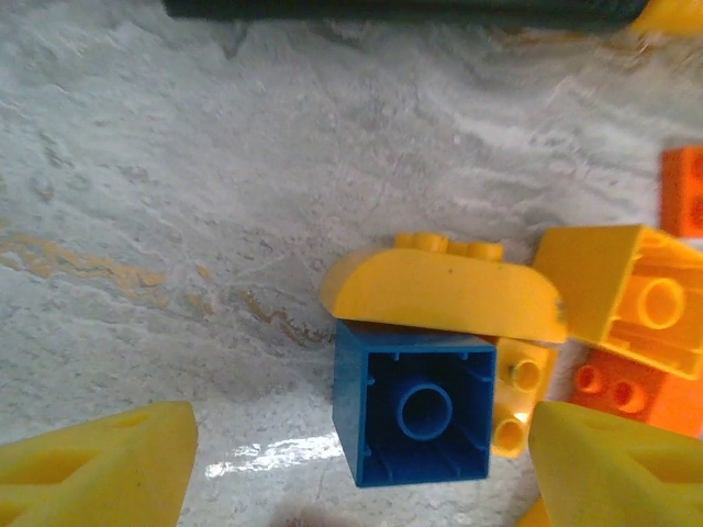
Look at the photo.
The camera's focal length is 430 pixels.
How big is the sideways gap from the hand to the yellow lego at 628,280, and which way? (in centimetres) -> 7.0 cm to the right.
If the hand keeps moving straight where it points, how far until the fingertips are level with the yellow lego at 628,280? (in centimetres) -> 3.2 cm.
Tell me whether the hand should shift up or down, as the wrist camera sees it, to point at the yellow lego at 628,280. -> Up.
